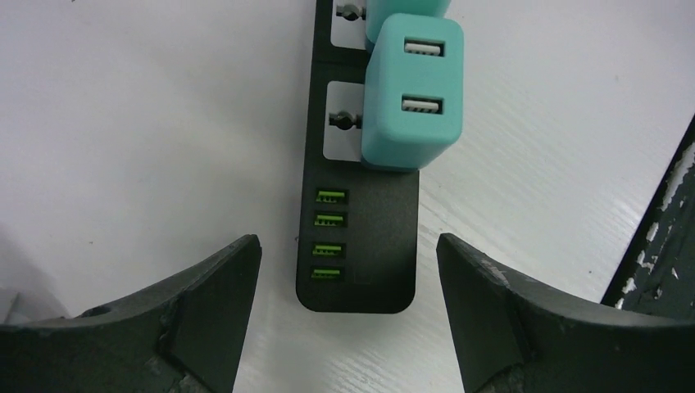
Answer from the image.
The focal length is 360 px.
**Question:** I need to center on the plug at (413, 79). Shift left or right? Tell me briefly.
**Answer:** With respect to the fingers, the plug at (413, 79) is located on the right.

**Question:** Estimate how far from the lens the plug at (413, 79) is. In inches, please. Tell me briefly.
**Answer:** From where the picture was taken, the plug at (413, 79) is about 4.0 inches away.

